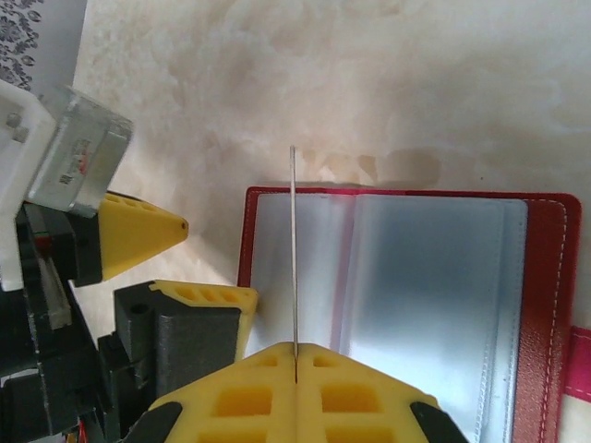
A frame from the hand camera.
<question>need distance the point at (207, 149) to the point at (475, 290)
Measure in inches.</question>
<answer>7.7 in</answer>
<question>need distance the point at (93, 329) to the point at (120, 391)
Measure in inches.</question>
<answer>11.7 in</answer>
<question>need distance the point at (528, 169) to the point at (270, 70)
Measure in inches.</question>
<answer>6.0 in</answer>
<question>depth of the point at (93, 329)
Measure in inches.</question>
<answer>15.3 in</answer>
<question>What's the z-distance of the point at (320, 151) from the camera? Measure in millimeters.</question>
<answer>186 mm</answer>
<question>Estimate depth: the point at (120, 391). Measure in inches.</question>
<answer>5.4 in</answer>
